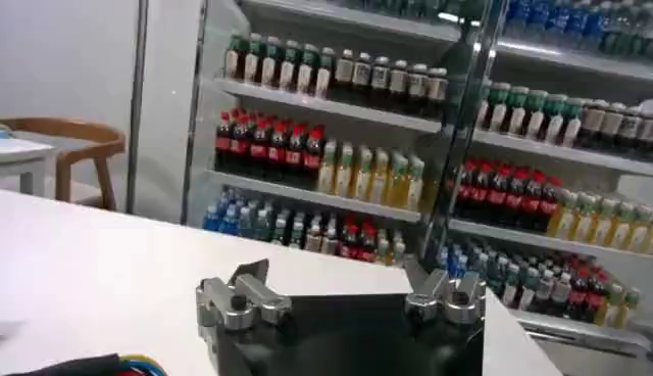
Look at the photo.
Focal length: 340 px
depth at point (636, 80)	1.30 meters
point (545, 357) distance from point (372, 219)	1.07 meters
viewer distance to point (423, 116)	1.33 meters
